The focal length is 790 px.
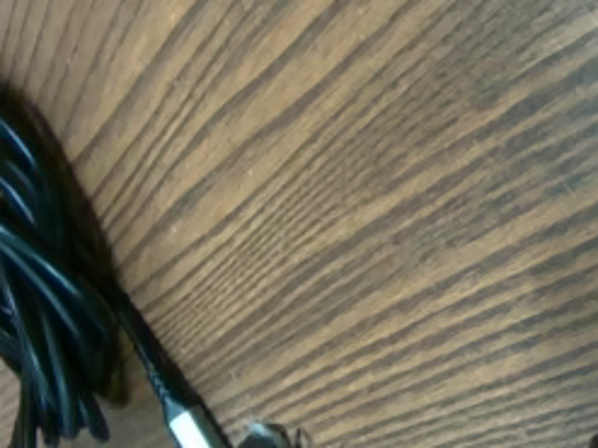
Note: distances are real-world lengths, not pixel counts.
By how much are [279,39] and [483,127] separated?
0.166ft

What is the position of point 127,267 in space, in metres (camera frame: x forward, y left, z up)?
(0.242, 0.048, -0.012)

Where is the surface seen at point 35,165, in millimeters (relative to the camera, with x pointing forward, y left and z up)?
(241, 73, 17)

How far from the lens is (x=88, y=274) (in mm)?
242

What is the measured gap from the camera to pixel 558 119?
0.380 ft

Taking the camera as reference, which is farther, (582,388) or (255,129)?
(255,129)

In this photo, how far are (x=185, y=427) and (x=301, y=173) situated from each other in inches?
4.02

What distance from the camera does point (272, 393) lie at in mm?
205

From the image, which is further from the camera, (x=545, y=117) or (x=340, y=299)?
(x=340, y=299)

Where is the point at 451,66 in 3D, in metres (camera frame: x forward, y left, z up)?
(0.128, -0.025, 0.026)

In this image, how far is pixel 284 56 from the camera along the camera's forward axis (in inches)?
6.30

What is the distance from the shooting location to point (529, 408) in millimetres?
140

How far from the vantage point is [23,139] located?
0.243 metres

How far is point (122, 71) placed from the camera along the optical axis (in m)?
0.209

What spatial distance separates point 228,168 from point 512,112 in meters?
0.081

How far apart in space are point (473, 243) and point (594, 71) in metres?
0.040

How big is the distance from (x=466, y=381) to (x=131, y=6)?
0.118 m

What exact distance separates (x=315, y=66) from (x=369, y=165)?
22mm

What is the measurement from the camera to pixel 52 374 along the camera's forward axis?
0.247 meters

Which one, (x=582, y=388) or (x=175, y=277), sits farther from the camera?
(x=175, y=277)

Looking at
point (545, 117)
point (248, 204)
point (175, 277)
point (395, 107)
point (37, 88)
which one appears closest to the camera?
point (545, 117)

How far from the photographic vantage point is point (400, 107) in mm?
140

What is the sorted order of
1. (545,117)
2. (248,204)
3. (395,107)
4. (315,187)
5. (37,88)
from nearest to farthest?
(545,117)
(395,107)
(315,187)
(248,204)
(37,88)
